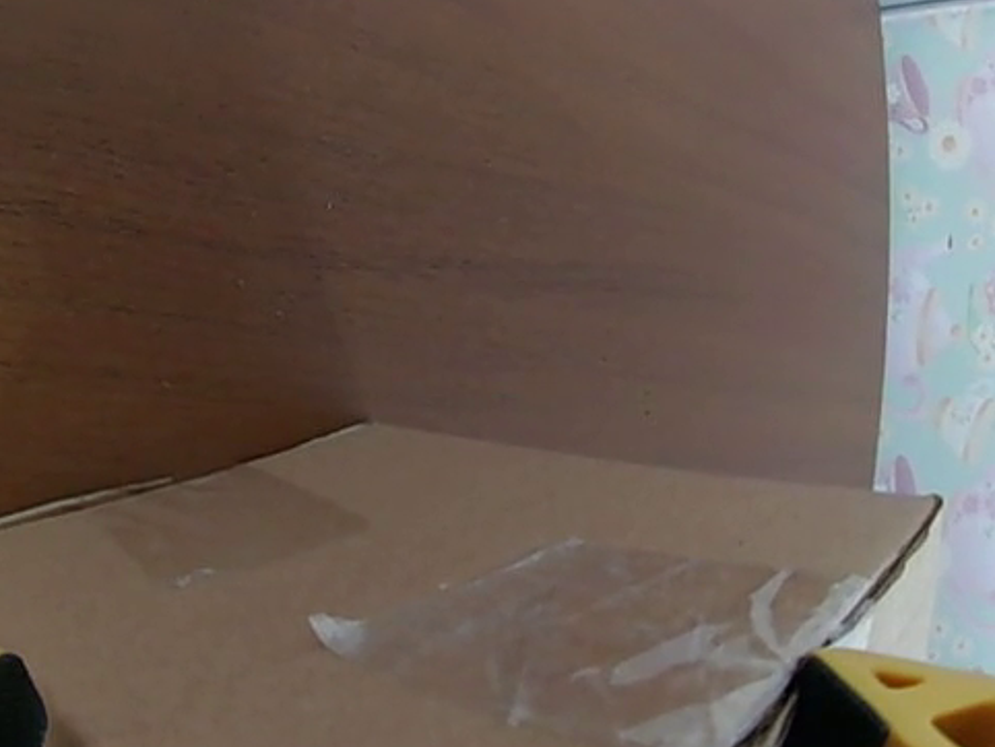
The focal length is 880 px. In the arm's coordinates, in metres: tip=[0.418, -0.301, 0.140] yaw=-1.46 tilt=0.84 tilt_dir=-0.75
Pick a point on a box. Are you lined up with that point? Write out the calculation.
Box: pixel (374, 648)
Where the gripper would land, going straight down: (435, 699)
Error right in the image ≈ 0.007 m, ignoring height (the point only appears left of the landing spot because of the viewpoint)
Error up in the image ≈ -0.002 m
Image right, in the arm's axes = (cos(yaw), sin(yaw)) = (cos(-1.46), sin(-1.46)) = (0.111, -0.994)
Image up, in the arm's axes = (-sin(yaw), cos(yaw)) = (0.994, 0.111)
Move = error right · image right + error up · image up = 0.007 · (0.111, -0.994) + (-0.002) · (0.994, 0.111) = (-0.001, -0.007) m
Target = tip + move = (0.418, -0.301) + (-0.001, -0.007) = (0.417, -0.308) m
Distance to move = √((-0.001)² + (-0.007)²) = 0.007 m
Lined up (within 0.02 m)? 0.007 < 0.02, so yes
